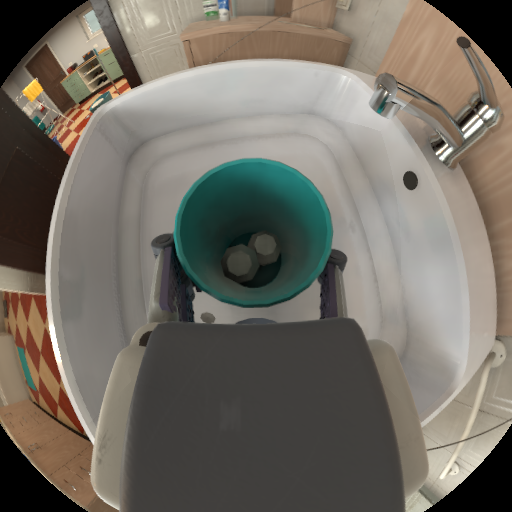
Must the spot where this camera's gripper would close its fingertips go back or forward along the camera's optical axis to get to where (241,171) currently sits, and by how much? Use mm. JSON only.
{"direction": "back", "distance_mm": 39}

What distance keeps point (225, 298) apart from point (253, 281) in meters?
0.097

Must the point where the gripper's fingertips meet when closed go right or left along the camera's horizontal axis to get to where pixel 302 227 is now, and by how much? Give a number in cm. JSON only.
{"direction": "right", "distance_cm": 3.1}

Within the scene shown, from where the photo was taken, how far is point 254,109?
0.213 m

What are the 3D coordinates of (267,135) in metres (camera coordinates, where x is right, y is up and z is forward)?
(0.018, 0.184, 0.240)

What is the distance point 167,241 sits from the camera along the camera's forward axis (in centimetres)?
8.7

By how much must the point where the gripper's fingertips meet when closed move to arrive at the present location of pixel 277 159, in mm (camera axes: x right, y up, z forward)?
(32, 122, 100)

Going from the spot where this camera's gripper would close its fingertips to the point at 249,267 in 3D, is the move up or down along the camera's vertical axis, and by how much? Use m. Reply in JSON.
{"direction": "down", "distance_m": 0.020}

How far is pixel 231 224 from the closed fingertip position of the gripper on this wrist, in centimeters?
2.6

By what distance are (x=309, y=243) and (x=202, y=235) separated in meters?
0.064

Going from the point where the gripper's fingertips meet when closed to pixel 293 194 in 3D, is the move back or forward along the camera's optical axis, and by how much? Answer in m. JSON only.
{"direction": "back", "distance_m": 0.032}

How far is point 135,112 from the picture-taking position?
162 mm

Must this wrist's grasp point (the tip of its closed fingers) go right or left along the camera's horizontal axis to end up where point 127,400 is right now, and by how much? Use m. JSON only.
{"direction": "left", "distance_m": 0.027}

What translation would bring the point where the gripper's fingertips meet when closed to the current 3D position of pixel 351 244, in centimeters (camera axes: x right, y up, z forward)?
(12.2, 0.2, 7.7)

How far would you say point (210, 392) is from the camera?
0.015 metres

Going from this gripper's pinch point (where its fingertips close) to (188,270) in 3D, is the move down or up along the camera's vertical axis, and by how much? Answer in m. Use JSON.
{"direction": "down", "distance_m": 0.019}

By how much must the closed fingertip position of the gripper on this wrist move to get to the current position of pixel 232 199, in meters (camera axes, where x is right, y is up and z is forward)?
(-0.013, 0.024, -0.016)

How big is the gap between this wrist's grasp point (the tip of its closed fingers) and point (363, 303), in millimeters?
164

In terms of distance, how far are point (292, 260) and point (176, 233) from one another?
85mm

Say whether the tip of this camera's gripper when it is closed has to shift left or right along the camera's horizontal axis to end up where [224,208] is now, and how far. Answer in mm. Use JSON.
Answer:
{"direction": "left", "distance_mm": 19}
